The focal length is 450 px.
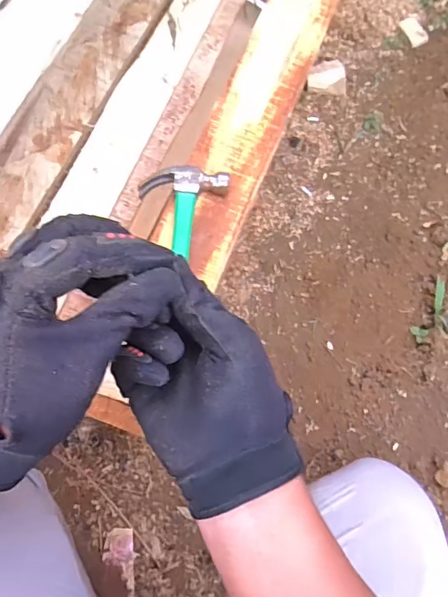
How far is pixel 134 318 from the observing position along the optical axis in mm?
254

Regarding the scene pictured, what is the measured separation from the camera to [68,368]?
23.5 centimetres

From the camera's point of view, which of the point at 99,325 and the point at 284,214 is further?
the point at 284,214

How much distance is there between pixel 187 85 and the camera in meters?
0.733

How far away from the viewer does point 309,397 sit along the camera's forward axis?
786 mm

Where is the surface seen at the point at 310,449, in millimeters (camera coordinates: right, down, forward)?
(146, 252, 762)

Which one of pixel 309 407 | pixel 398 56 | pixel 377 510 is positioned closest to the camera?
pixel 377 510

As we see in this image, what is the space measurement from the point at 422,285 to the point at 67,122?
636mm

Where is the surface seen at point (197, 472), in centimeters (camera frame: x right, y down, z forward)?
(-1.6, 10.1, 26.5)

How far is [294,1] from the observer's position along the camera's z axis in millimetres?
614

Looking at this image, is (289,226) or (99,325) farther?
(289,226)

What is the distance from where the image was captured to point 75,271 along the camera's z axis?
23.8 cm

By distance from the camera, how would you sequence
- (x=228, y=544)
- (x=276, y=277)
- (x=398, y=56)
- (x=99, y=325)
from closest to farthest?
1. (x=99, y=325)
2. (x=228, y=544)
3. (x=276, y=277)
4. (x=398, y=56)

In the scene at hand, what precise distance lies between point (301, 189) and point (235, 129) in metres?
0.435

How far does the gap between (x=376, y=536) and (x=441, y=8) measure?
3.811ft

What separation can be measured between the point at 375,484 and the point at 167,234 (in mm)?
418

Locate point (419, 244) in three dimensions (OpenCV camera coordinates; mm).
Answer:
(351, -97, 818)

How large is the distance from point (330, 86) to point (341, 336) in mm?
594

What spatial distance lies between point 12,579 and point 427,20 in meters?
1.301

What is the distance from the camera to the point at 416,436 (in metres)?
0.704

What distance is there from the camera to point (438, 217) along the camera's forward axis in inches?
32.74

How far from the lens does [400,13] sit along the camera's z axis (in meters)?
1.099

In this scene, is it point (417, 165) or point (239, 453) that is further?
point (417, 165)
